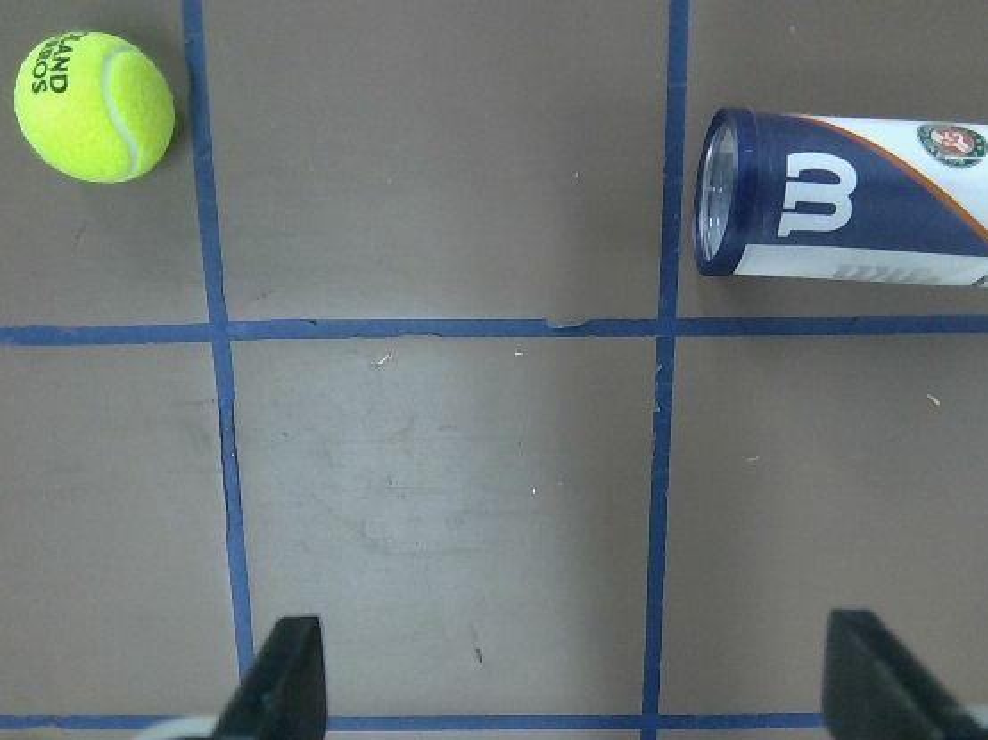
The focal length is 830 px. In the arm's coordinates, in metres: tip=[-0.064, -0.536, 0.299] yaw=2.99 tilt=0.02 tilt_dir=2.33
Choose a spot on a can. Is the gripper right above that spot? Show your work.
Can: pixel (826, 197)
Where the gripper would land: (540, 379)
Gap right in the image: about 0.118 m
Gap up in the image: about 0.089 m
Image right, in the arm's axes = (cos(yaw), sin(yaw)) = (cos(2.99), sin(2.99)) = (-0.989, 0.151)
Image up, in the arm's axes = (-sin(yaw), cos(yaw)) = (-0.151, -0.989)
Move = gap right * image right + gap up * image up = 0.118 * (-0.989, 0.151) + 0.089 * (-0.151, -0.989) = (-0.130, -0.070) m
New position = tip + move = (-0.064, -0.536) + (-0.130, -0.070) = (-0.194, -0.606) m
Distance to move = sqrt((-0.130)^2 + (-0.070)^2) = 0.148 m
Lined up (within 0.02 m)? 0.148 >= 0.02, so no
